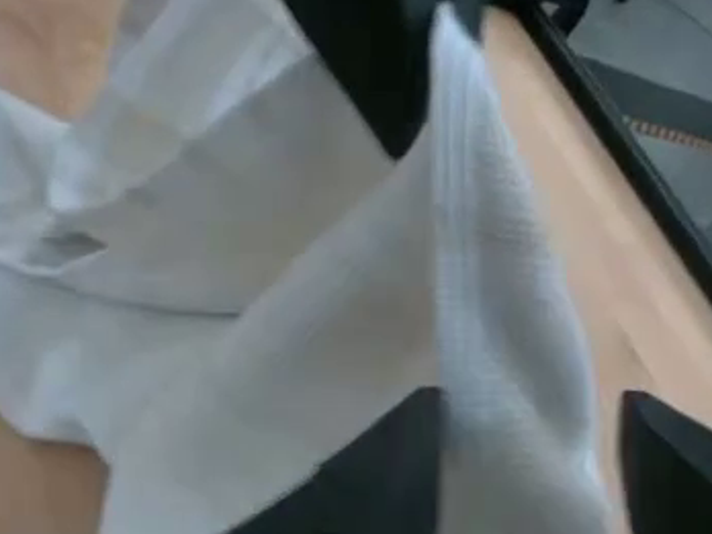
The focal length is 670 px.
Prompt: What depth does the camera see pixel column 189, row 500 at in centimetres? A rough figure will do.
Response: 20 centimeters

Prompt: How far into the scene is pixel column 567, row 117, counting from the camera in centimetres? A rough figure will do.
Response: 54 centimeters

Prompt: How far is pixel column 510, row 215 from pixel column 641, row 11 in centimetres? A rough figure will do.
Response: 426 centimeters

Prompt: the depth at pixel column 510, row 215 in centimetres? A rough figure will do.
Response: 10 centimeters

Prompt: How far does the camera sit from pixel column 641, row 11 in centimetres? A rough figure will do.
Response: 373 centimeters

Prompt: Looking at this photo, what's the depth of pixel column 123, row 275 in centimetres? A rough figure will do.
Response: 25 centimeters

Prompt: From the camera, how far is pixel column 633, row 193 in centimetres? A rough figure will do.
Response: 51 centimeters

